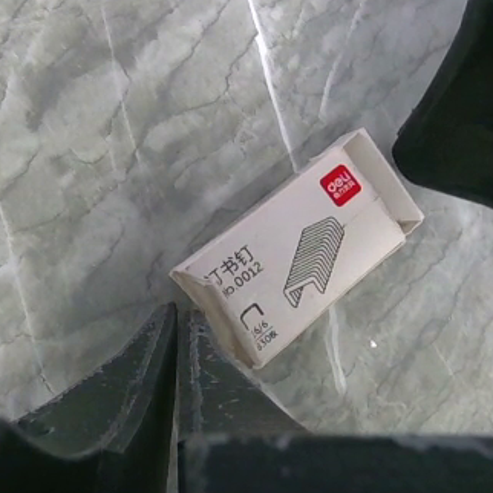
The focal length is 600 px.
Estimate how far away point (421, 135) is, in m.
0.145
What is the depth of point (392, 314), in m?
0.173
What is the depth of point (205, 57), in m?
0.157
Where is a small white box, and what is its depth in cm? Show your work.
Position in the image: (290, 257)
Edge pixels: (265, 201), (339, 297)
Apparent size = sqrt((339 - 265)**2 + (297 - 201)**2) = 121 px
Real size ~ 3.0 cm
Depth = focal length * real size / apparent size = 600 * 3.0 / 121 = 14.9 cm
